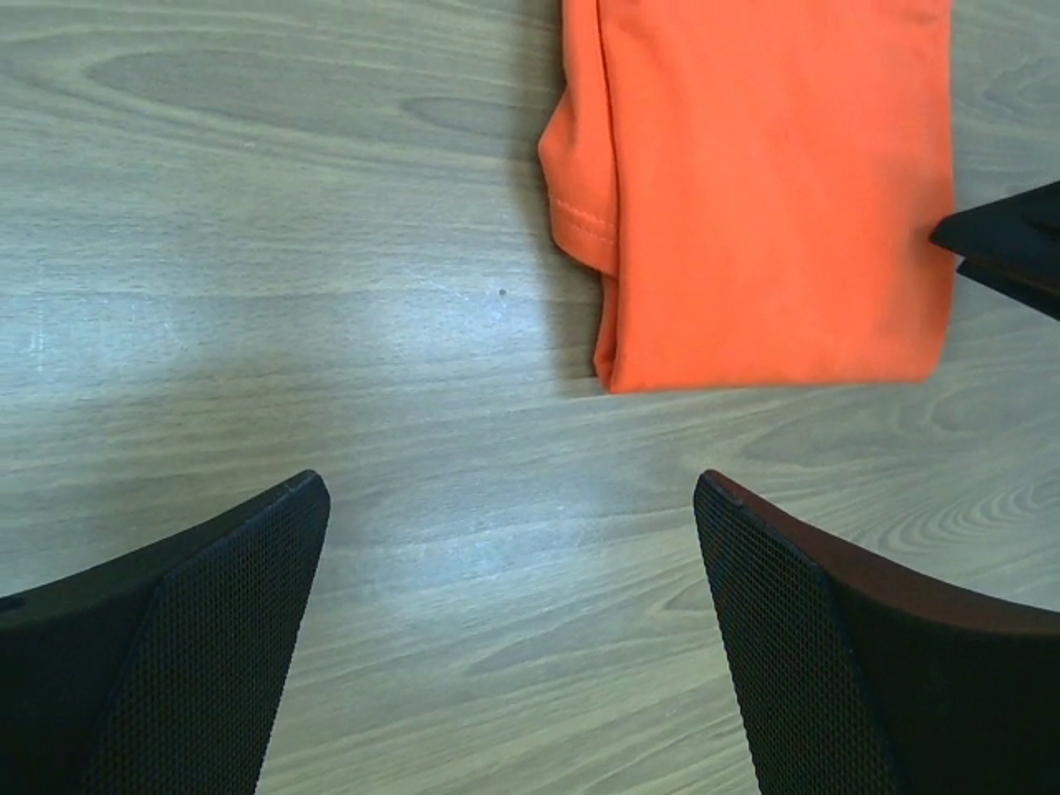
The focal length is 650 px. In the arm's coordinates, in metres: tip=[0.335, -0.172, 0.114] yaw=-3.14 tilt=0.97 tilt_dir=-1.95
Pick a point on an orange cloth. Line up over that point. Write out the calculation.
Orange cloth: pixel (746, 153)
Where the gripper would land: (388, 456)
Offset right in the image ≈ 0.145 m
Offset up in the image ≈ 0.126 m
Image right, in the arm's axes = (cos(yaw), sin(yaw)) = (cos(-3.14), sin(-3.14)) = (-1.000, -0.002)
Image up, in the arm's axes = (-sin(yaw), cos(yaw)) = (0.002, -1.000)
Move = offset right · image right + offset up · image up = 0.145 · (-1.000, -0.002) + 0.126 · (0.002, -1.000) = (-0.145, -0.126) m
Target = tip + move = (0.335, -0.172) + (-0.145, -0.126) = (0.190, -0.298) m
Length of the move = √((-0.145)² + (-0.126)²) = 0.192 m
Lined up to begin with (within 0.02 m)? 0.192 ≥ 0.02, so no
